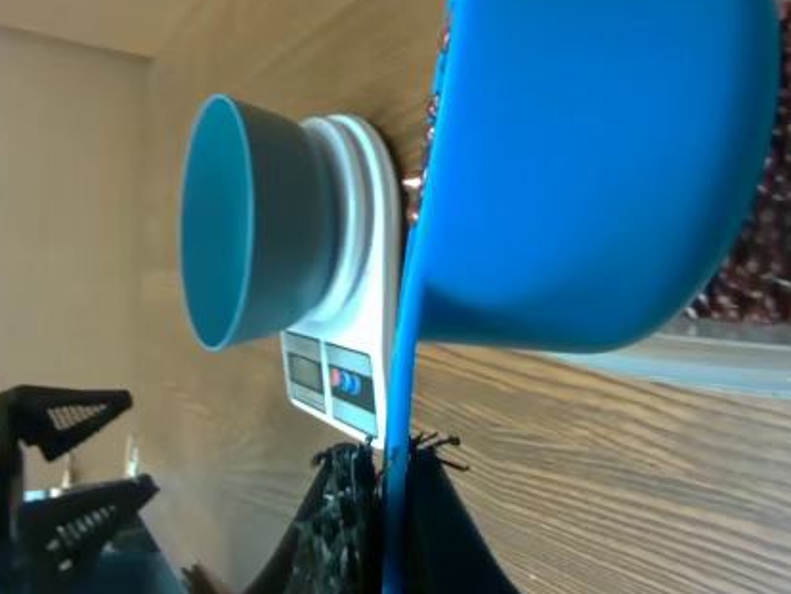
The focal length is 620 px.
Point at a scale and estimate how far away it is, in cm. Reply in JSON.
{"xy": [339, 342], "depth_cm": 42.7}
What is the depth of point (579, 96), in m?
0.089
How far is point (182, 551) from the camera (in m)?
0.825
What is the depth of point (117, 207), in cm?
114.3
